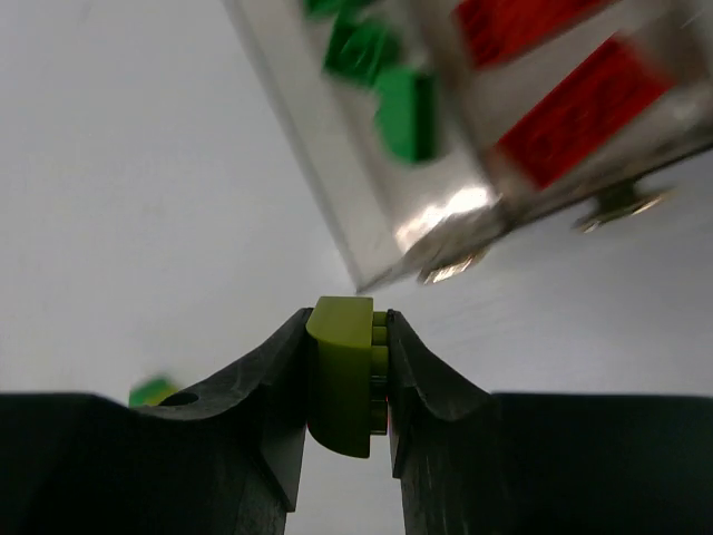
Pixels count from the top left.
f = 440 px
Q1. The yellow-green lego at 350,356 stays put; if you carried the red lego at 613,86 there, would you move it right or left across the image?
A1. Left.

Q2. Is the red lego at 613,86 narrow enough for a parallel gripper with a 70 millimeters stroke? Yes or no?
A2. Yes.

Q3. The red lego at 613,86 stays put; if you carried the dark green lego at 407,127 there, would you move it right or left across the image?
A3. Right.

Q4. Camera-relative depth: does the red lego at 613,86 move closer or farther to get to the yellow-green lego at 350,356?
A4. Closer.

Q5. Camera-relative depth: does the yellow-green lego at 350,356 move closer or farther to get to the dark green lego at 407,127?
A5. Farther.

Q6. To get the red lego at 613,86 to the yellow-green lego at 350,356, which way does it have to go in the frame: down or up?
A6. Down.

